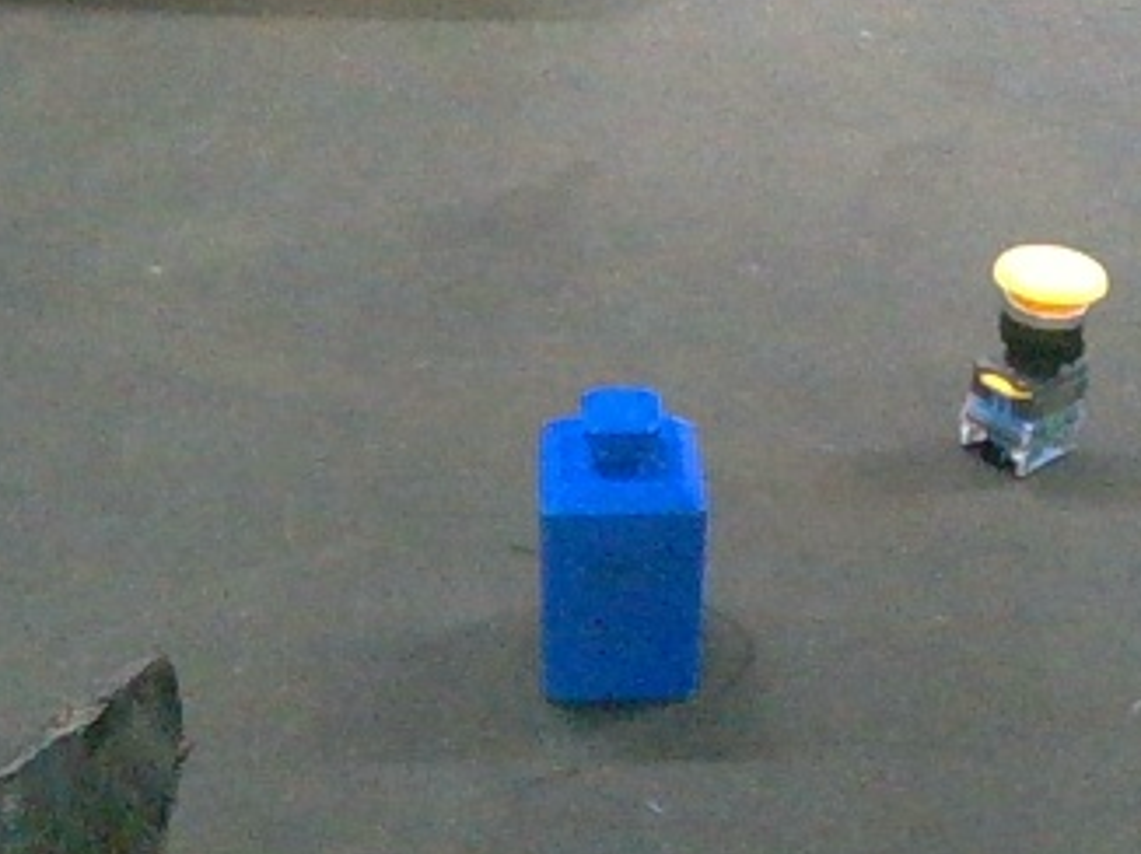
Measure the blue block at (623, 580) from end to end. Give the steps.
Real size ~ 9.3 cm
Edges: (623, 390), (623, 701)
Size in pixels = 701 - 390 = 311 px
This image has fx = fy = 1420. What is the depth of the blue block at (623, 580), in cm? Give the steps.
Distance from the camera = focal length * real size / size in pixels = 1420 * 9.3 / 311 = 42.5 cm
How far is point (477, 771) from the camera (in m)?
0.396
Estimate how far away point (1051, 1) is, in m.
1.147
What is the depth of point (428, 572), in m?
0.471
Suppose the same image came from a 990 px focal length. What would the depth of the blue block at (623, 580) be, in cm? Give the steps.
Distance from the camera = focal length * real size / size in pixels = 990 * 9.3 / 311 = 29.6 cm
